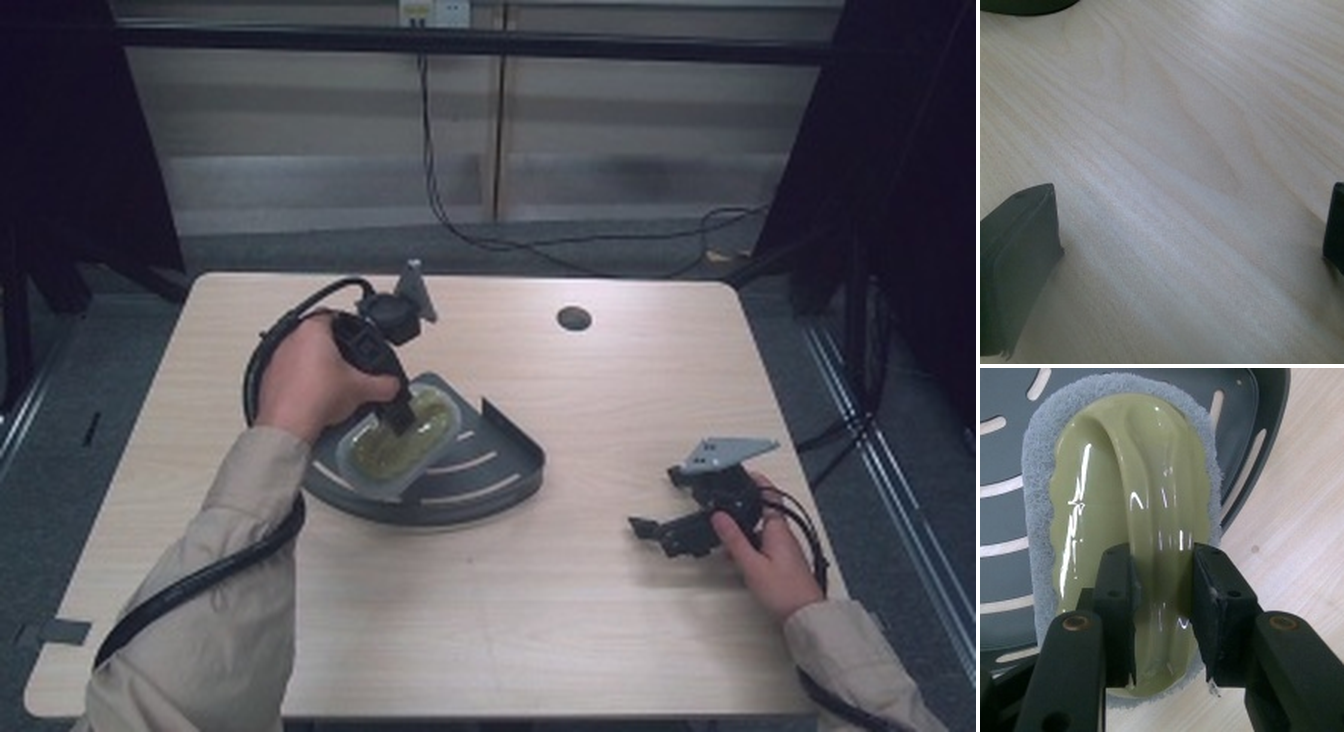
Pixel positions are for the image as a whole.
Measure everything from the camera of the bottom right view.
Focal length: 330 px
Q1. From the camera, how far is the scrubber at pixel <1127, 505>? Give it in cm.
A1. About 9.4 cm

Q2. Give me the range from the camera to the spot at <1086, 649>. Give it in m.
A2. About 0.061 m

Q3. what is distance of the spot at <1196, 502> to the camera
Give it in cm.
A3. About 11.2 cm

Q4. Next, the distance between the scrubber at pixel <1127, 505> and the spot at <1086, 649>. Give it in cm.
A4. About 4.6 cm

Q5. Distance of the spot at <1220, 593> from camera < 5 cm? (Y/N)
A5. N

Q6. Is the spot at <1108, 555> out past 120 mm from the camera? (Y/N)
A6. N

